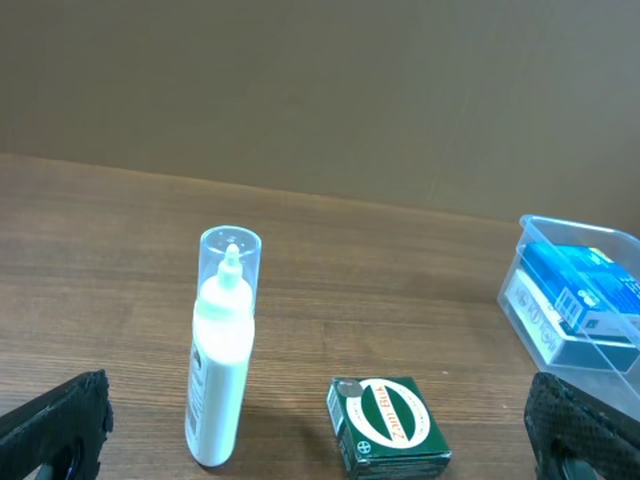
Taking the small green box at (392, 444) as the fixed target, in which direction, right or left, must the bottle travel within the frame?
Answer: right
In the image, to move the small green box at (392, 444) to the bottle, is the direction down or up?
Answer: up
